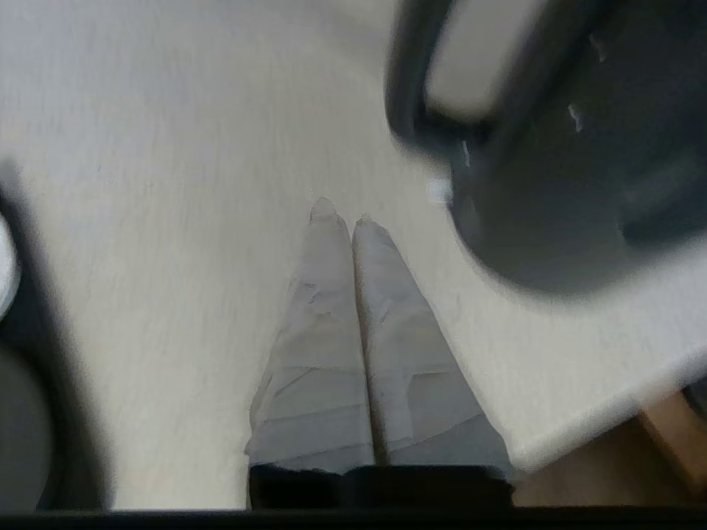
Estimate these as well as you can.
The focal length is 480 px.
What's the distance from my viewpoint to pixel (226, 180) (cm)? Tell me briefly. Approximately 30.6 centimeters.
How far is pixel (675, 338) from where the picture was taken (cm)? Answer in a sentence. The depth is 30.1 centimeters.
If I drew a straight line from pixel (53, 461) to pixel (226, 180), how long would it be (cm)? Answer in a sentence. It's about 19.4 centimeters.
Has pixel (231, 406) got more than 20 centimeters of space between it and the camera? yes
